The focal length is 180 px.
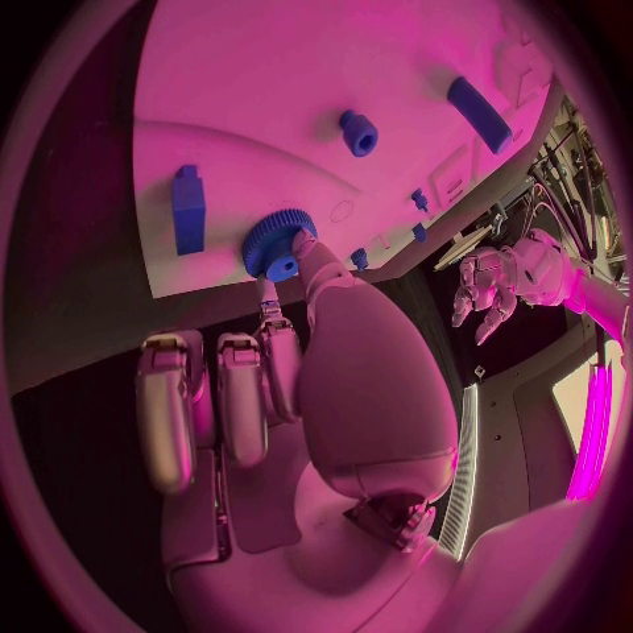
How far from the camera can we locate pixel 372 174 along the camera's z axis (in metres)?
0.107

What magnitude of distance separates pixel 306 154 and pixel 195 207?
55mm

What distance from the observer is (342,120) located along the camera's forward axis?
0.193 ft

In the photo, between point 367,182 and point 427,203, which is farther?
point 427,203

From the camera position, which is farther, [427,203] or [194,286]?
[427,203]

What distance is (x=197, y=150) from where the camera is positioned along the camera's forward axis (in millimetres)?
52

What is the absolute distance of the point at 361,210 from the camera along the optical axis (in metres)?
0.153

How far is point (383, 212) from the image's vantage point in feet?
0.566

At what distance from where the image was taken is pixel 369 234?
204mm

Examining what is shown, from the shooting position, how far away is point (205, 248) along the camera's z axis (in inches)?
3.98

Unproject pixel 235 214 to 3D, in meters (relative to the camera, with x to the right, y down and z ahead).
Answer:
(-0.045, -0.048, 0.093)

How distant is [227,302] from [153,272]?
0.331 ft

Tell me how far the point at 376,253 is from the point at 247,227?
0.760ft

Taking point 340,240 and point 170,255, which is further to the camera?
point 340,240

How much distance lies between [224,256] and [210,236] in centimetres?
2.3

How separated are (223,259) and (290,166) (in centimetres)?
7.3

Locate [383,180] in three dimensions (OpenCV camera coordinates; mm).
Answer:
(56, -86, 118)

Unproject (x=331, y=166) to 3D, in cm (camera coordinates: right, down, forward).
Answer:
(1.1, -6.7, 8.5)

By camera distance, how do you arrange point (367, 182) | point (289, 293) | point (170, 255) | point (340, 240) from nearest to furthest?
point (170, 255) < point (367, 182) < point (340, 240) < point (289, 293)

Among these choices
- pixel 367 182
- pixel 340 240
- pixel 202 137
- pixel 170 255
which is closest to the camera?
pixel 202 137

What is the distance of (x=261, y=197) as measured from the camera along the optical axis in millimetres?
92

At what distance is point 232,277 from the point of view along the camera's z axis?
147 mm
